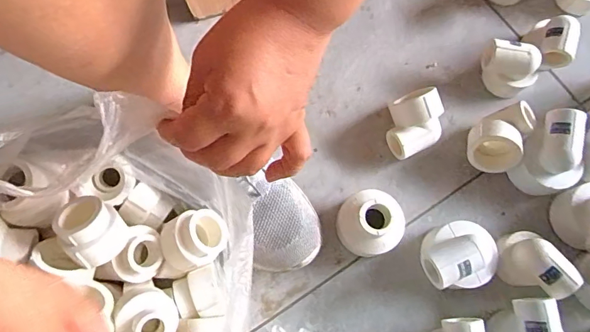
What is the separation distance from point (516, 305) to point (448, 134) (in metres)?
0.186

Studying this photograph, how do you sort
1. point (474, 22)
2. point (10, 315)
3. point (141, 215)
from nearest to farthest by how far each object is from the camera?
point (10, 315) → point (141, 215) → point (474, 22)

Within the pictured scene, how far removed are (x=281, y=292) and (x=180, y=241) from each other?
0.123m

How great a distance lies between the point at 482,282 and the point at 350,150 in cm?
18.5

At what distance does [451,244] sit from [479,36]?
26.2 centimetres

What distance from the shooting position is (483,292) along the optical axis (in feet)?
1.400

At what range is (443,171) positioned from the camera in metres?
0.469

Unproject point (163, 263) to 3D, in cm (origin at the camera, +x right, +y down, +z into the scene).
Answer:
(-11.8, 8.7, 38.4)

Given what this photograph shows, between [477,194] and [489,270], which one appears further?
[477,194]

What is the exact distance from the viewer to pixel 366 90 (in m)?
0.498

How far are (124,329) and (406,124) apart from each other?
12.82 inches

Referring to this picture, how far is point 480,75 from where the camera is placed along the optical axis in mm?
498

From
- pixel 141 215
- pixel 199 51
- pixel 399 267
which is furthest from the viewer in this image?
pixel 399 267

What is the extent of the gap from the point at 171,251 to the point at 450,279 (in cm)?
25.0

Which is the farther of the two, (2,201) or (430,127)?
(430,127)

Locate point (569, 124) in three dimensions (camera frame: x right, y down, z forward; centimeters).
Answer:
(27.4, -4.2, 43.4)

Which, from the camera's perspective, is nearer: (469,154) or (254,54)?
(254,54)

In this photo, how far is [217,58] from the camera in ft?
0.815

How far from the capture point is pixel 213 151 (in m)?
0.265

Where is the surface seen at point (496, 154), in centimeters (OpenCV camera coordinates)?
(21.6, -1.3, 46.5)

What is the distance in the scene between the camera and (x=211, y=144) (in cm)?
25.8

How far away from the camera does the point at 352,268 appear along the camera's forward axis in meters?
0.448

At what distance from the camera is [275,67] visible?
0.812 ft
